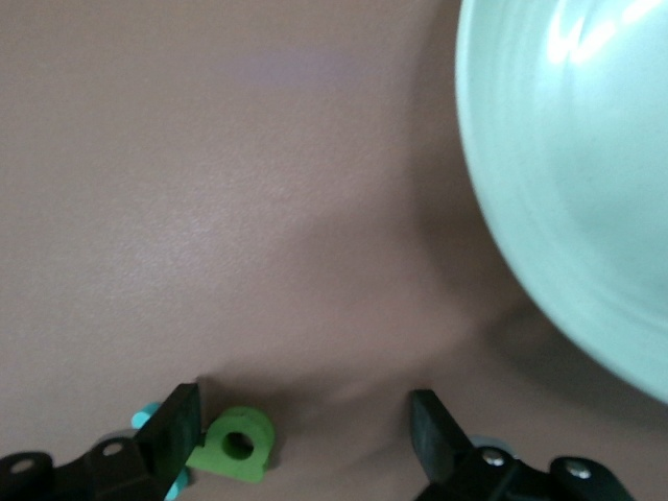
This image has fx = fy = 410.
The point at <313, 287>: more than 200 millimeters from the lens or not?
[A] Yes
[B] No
[B] No
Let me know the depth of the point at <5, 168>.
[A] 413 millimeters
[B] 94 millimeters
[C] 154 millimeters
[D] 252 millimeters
[C] 154 millimeters
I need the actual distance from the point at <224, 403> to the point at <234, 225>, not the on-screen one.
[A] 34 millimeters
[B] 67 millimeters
[B] 67 millimeters
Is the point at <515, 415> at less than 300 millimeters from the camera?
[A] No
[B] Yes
[B] Yes
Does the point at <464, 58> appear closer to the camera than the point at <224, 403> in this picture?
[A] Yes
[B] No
[A] Yes
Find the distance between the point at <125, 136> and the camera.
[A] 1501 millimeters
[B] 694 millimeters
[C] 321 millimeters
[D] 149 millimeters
[D] 149 millimeters
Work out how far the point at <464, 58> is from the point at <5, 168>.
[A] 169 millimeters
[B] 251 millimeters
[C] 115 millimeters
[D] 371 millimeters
[A] 169 millimeters
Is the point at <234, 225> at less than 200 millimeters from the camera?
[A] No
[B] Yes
[B] Yes
